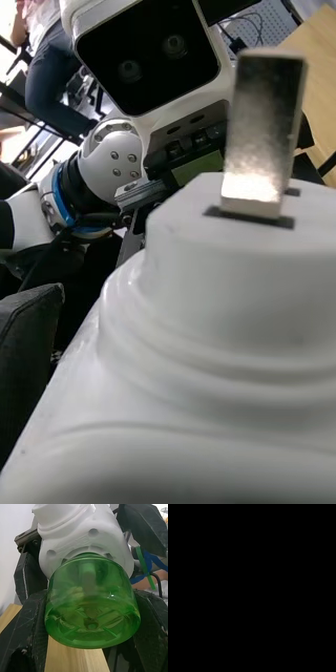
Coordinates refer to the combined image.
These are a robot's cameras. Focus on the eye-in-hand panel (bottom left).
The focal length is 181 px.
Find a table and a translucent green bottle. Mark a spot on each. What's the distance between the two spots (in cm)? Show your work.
Table: at (76, 665), depth ≈ 36.9 cm
Translucent green bottle: at (90, 602), depth ≈ 7.9 cm
Gap in the image plane ≈ 16.8 cm
Depth gap = 36.9 - 7.9 = 29.0 cm
Distance = sqrt(gap in the image plane^2 + depth gap^2) = sqrt(16.8^2 + 29.0^2) = 33.5 cm
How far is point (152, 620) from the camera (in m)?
0.068
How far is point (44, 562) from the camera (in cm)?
10.8
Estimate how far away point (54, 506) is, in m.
0.095
